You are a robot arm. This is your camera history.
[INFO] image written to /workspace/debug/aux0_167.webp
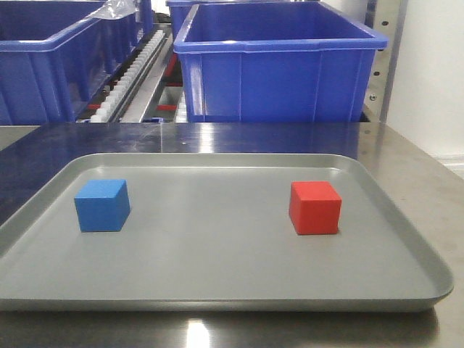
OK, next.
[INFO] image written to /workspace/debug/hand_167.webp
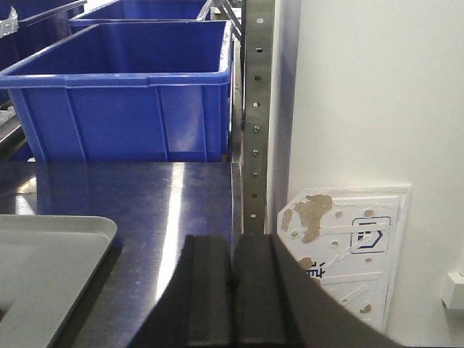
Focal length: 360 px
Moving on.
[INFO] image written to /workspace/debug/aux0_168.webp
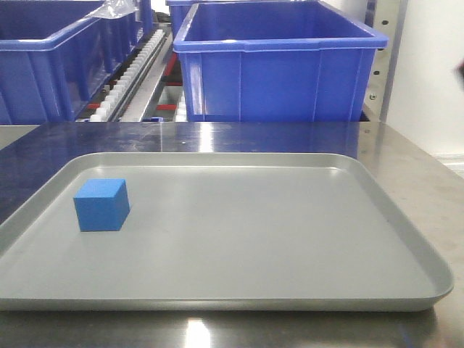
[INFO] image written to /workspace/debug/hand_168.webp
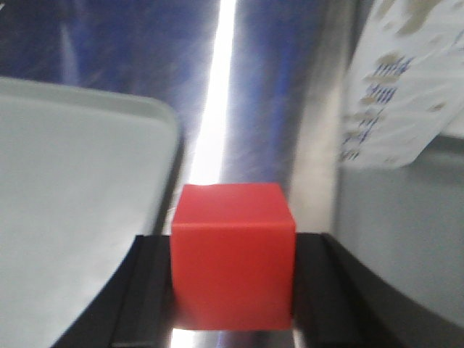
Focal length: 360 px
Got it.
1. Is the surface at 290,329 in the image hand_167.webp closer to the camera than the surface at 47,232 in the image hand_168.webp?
Yep.
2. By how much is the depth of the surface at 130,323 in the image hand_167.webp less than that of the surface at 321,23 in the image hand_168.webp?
5.0 cm.
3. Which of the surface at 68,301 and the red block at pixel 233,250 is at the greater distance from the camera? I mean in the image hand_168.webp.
The surface at 68,301.
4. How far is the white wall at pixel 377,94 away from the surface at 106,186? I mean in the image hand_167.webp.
Around 56.0 cm.
